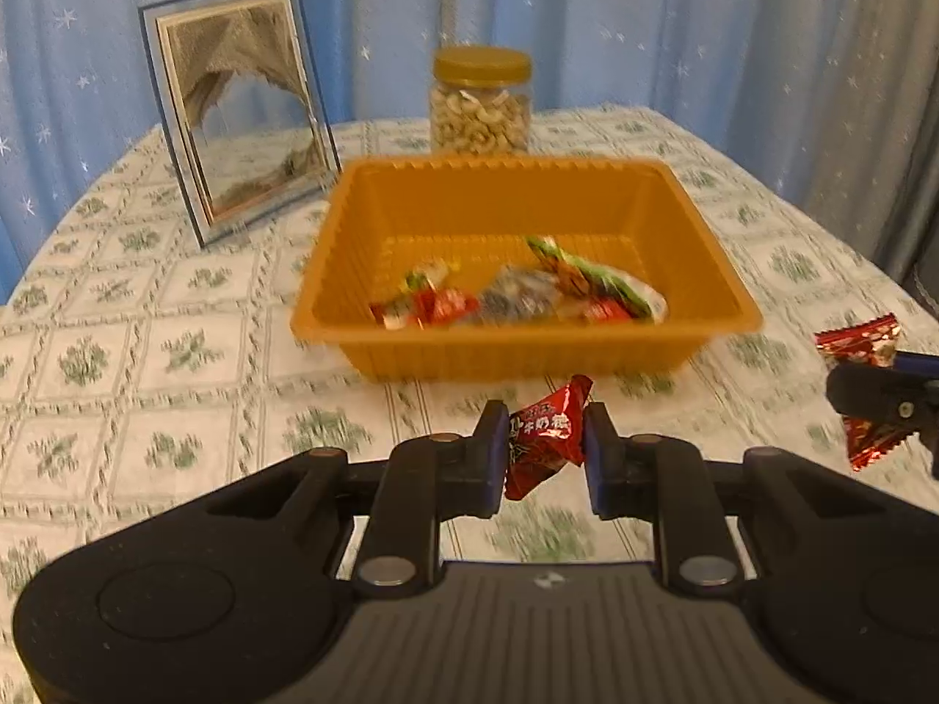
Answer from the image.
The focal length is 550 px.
In a camera frame with z pointing forward, is the z-offset from the gold lid to the red candy at (x=544, y=431) positive or negative?
negative
Counting pixel rows from the top of the image, which of the gold lid or the red candy at (x=544, y=431) has the lower row index?
the gold lid
